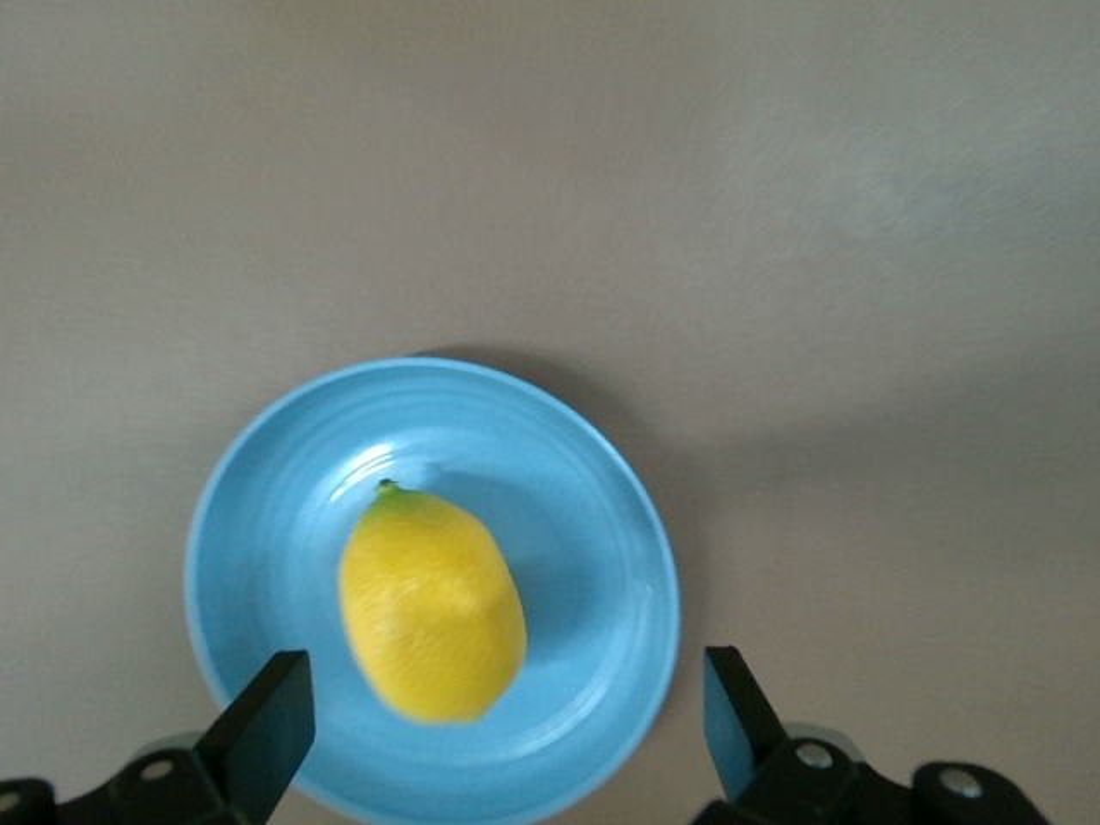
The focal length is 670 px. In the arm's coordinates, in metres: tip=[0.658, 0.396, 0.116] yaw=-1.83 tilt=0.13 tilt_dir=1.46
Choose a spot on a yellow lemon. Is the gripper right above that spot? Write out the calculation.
Yellow lemon: pixel (430, 600)
Spot straight below the gripper: (559, 526)
Offset right in the picture ≈ -0.039 m
Offset up in the picture ≈ -0.010 m
Picture right, in the arm's axes = (cos(yaw), sin(yaw)) = (cos(-1.83), sin(-1.83)) = (-0.256, -0.967)
Picture up, in the arm's axes = (-sin(yaw), cos(yaw)) = (0.967, -0.256)
Move = offset right × picture right + offset up × picture up = -0.039 × (-0.256, -0.967) + (-0.010) × (0.967, -0.256) = (0.000, 0.040) m
Goal = tip + move = (0.658, 0.396) + (0.000, 0.040) = (0.658, 0.436) m
Length of the move = √(0.000² + 0.040²) = 0.040 m
Lined up (within 0.02 m)? 0.040 ≥ 0.02, so no
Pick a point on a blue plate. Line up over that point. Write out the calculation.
Blue plate: pixel (583, 497)
Spot straight below the gripper: (559, 526)
Offset right in the picture ≈ 0.010 m
Offset up in the picture ≈ 0.013 m
Picture right, in the arm's axes = (cos(yaw), sin(yaw)) = (cos(-1.83), sin(-1.83)) = (-0.256, -0.967)
Picture up, in the arm's axes = (-sin(yaw), cos(yaw)) = (0.967, -0.256)
Move = offset right × picture right + offset up × picture up = 0.010 × (-0.256, -0.967) + 0.013 × (0.967, -0.256) = (0.010, -0.013) m
Goal = tip + move = (0.658, 0.396) + (0.010, -0.013) = (0.668, 0.383) m
Length of the move = √(0.010² + (-0.013)²) = 0.016 m
Lined up already (within 0.02 m)? 0.016 < 0.02, so yes
